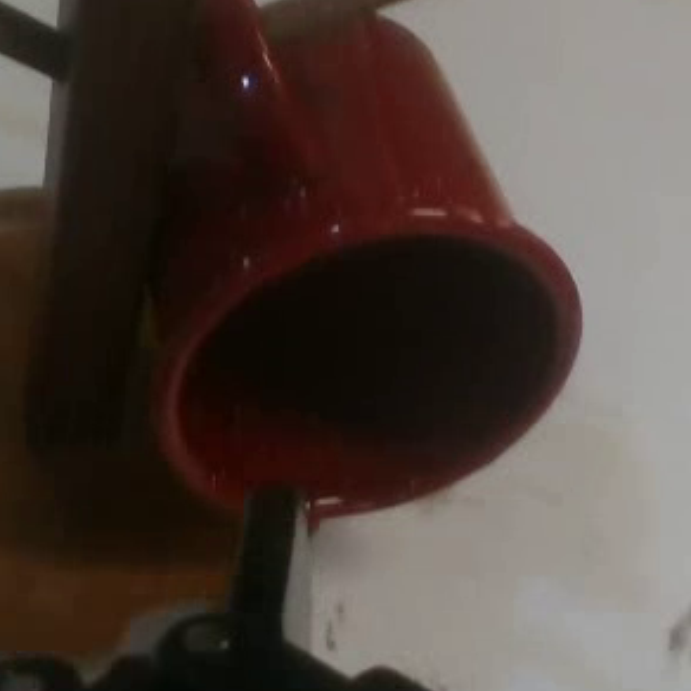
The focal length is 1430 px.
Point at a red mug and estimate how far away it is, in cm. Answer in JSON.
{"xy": [370, 330], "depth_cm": 37.6}
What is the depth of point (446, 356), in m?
0.363
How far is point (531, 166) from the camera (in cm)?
51.7
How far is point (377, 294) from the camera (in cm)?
37.8
